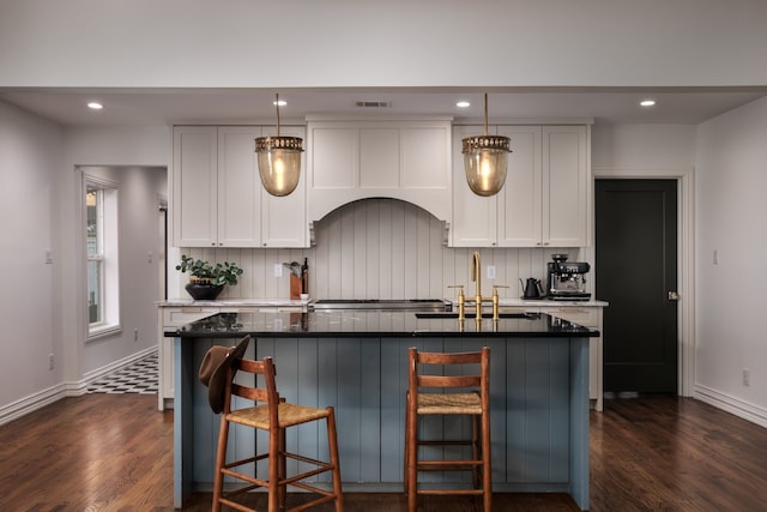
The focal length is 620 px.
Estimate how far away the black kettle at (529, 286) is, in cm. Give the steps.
Edges: (521, 288), (542, 288)
True size ≈ 18.9 cm
Size in pixels = 542 - 521 = 21 px
Distance = focal length × true size / size in pixels = 620 × 18.9 / 21 = 558.0 cm
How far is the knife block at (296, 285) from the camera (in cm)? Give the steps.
Edges: (295, 274), (295, 300)
True size ≈ 23.6 cm
Size in pixels = 300 - 274 = 26 px
Distance = focal length × true size / size in pixels = 620 × 23.6 / 26 = 562.8 cm
